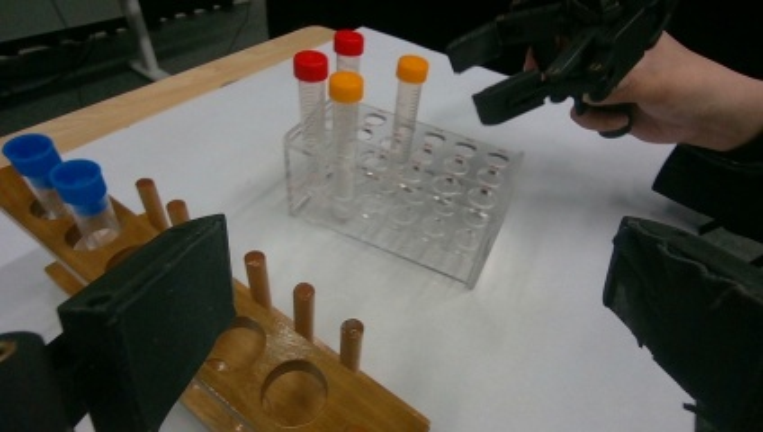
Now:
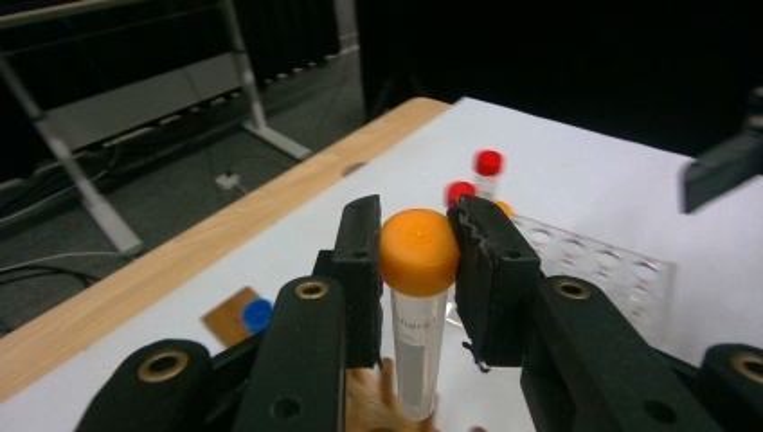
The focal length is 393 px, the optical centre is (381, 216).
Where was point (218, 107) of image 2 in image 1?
[98, 42]
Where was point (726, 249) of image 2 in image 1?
[577, 165]
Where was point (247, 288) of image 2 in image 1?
hidden
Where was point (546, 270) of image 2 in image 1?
[404, 155]
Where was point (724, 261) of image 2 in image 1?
[574, 174]
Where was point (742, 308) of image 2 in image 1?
[582, 210]
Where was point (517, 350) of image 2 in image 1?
on the gripper
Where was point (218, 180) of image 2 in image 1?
hidden
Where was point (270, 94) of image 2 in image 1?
[165, 34]
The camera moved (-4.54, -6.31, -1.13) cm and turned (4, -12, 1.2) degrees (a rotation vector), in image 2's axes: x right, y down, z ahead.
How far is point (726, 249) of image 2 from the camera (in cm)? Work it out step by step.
In image 1: (577, 165)
Lens distortion: small
With the camera's turn undone = (577, 165) rotated by (-4, 12, -1.2) degrees = (691, 182)
Shift in y = 182 - 249 = -67 px
Pixels from centre = 182 - 216 = -34 px
Depth = (focal length × move down - pixels from centre × move ahead) / shift = (393 × (-6.31) - (-34) × (-1.13)) / (-67) = (-2479.83 - 38.42) / (-67) = -2518.25 / (-67) = 37.6 cm
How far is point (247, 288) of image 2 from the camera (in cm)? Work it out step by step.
In image 1: hidden, so can't triangulate
Estimated depth ≈ 35.8 cm
